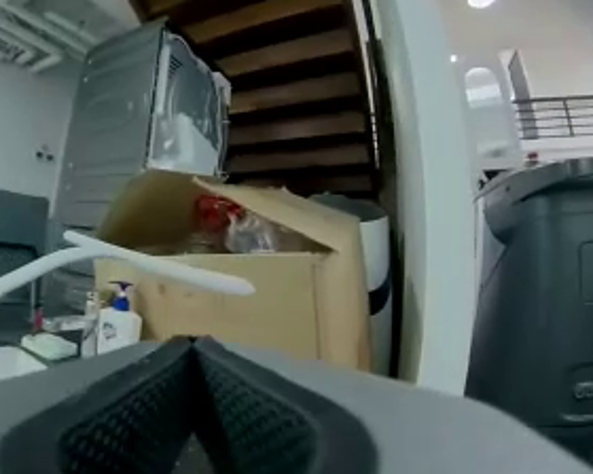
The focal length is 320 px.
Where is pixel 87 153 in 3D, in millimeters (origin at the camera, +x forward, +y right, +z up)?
(1010, -785, 309)

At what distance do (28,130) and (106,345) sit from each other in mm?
2594

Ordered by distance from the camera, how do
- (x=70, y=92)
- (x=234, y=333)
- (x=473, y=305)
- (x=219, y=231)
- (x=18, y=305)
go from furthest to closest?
(x=70, y=92)
(x=18, y=305)
(x=219, y=231)
(x=473, y=305)
(x=234, y=333)

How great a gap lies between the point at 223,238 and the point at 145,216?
0.23 meters

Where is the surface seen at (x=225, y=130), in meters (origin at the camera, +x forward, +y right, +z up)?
(1.408, -0.315, 0.497)

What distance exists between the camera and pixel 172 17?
5.160 feet

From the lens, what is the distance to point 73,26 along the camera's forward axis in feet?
5.07

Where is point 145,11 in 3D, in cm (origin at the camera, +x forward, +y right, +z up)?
(150.6, -86.0, 139.6)

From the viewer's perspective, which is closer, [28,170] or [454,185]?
[454,185]

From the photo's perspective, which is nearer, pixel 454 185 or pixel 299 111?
pixel 454 185

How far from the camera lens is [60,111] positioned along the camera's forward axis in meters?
2.23

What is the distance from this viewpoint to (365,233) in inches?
53.15

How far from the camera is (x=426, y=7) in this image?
65.5 centimetres

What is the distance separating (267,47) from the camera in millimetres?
1739

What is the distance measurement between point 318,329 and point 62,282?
1.02m

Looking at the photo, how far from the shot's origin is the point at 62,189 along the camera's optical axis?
1.04 meters

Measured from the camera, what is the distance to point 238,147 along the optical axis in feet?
7.67

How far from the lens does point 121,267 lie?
58.3cm

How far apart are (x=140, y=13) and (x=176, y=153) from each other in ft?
4.10

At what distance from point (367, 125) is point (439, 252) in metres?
1.55

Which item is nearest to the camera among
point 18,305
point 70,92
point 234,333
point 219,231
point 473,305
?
point 234,333

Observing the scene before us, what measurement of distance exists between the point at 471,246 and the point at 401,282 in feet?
3.28
